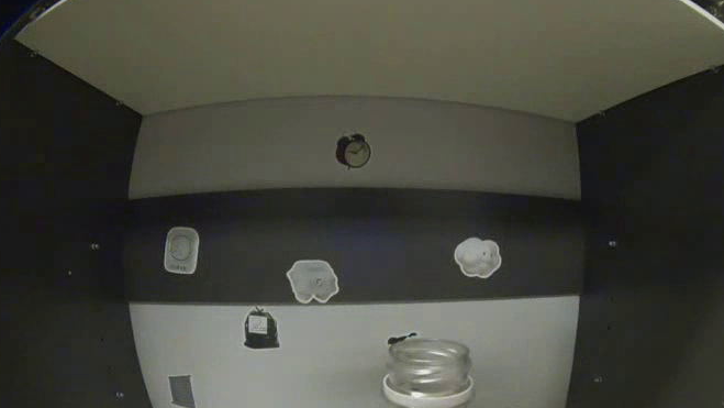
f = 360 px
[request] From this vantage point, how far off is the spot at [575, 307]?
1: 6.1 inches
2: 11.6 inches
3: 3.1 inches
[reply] 2
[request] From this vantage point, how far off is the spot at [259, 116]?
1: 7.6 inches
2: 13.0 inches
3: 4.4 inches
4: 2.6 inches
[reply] 2
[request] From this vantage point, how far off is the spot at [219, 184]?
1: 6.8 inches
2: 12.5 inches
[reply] 2
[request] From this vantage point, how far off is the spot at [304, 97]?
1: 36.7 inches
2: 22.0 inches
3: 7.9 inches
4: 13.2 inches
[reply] 4
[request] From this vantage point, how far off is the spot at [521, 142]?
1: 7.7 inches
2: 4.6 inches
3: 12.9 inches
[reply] 3
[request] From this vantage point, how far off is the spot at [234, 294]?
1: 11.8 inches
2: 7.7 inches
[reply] 1
